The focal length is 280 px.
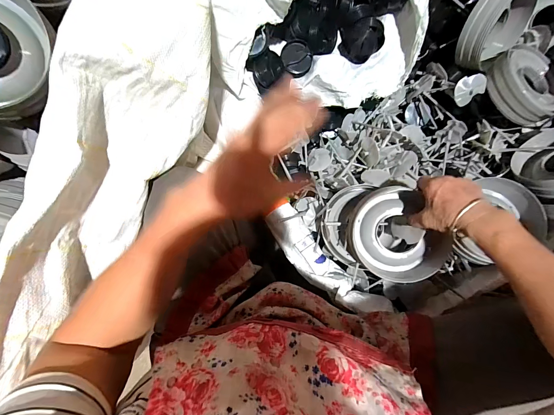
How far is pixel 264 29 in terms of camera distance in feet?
1.651

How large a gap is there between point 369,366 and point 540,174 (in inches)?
22.43

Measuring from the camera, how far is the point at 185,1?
294 mm

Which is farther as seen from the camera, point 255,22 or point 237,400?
point 255,22

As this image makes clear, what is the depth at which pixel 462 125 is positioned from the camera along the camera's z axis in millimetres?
597

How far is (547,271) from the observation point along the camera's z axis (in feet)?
0.948

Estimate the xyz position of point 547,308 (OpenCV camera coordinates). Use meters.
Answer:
(0.271, 0.101, 0.279)

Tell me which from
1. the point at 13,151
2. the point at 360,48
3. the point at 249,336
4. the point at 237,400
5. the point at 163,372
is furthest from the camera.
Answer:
the point at 360,48

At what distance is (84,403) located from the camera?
7.98 inches

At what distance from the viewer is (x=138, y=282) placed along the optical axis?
0.257 metres

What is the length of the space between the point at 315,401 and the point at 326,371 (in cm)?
2.9

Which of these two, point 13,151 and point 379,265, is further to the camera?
point 379,265

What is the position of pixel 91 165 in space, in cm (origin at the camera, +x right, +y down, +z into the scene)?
(-21.1, -4.8, 31.7)

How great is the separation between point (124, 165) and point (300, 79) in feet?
1.313

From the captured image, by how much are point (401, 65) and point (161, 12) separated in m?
0.517

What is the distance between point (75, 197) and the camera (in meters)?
0.311

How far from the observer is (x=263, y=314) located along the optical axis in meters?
0.396

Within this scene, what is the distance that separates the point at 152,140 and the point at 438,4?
67.9cm

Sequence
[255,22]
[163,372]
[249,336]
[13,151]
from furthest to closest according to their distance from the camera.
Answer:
[255,22] → [13,151] → [249,336] → [163,372]

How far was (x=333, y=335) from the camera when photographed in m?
0.279

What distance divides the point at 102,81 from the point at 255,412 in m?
0.335

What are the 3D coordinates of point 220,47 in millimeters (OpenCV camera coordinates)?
(-101, -288, 501)

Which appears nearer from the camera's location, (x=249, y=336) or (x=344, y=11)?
(x=249, y=336)
